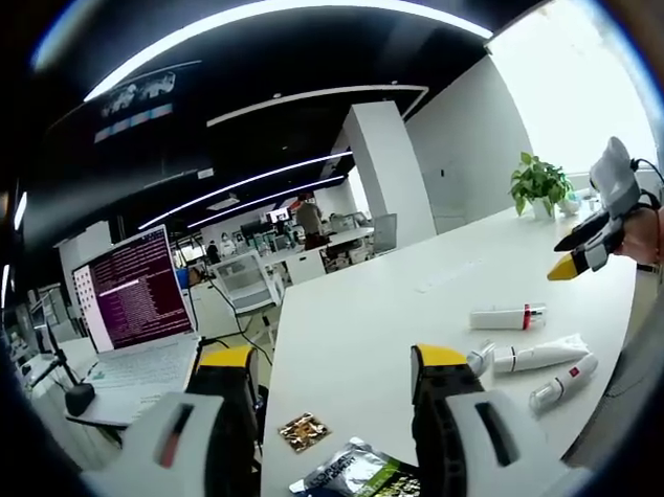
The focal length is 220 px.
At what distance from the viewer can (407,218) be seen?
3.09 meters

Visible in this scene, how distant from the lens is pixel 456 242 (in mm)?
1002

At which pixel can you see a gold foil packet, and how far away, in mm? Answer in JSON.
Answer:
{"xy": [303, 432], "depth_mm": 243}

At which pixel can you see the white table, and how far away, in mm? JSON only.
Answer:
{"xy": [373, 312], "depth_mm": 593}

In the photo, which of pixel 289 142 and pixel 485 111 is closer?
pixel 485 111

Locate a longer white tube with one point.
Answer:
(535, 356)

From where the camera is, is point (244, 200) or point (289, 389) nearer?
point (289, 389)

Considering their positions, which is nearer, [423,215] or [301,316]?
[301,316]

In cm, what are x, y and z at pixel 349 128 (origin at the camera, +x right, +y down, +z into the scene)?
(28.6, -204.6, 336.5)

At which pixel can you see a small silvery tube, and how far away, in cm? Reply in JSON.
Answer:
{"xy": [481, 359], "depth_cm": 24.6}

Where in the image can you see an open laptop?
(128,306)

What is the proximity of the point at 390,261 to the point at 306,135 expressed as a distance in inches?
145.23

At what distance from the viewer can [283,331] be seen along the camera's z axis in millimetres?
637

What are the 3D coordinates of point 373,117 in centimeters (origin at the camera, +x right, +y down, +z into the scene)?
(63.3, -203.0, 296.5)

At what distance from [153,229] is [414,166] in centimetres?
342.0

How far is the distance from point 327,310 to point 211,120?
2.86 metres

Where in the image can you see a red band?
(527, 317)

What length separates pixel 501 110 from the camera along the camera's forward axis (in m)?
1.77

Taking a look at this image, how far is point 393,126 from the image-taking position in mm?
3024

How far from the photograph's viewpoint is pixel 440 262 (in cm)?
80.9

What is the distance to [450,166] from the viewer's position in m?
3.20

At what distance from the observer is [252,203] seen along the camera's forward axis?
15.821ft

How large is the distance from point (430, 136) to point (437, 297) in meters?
3.94
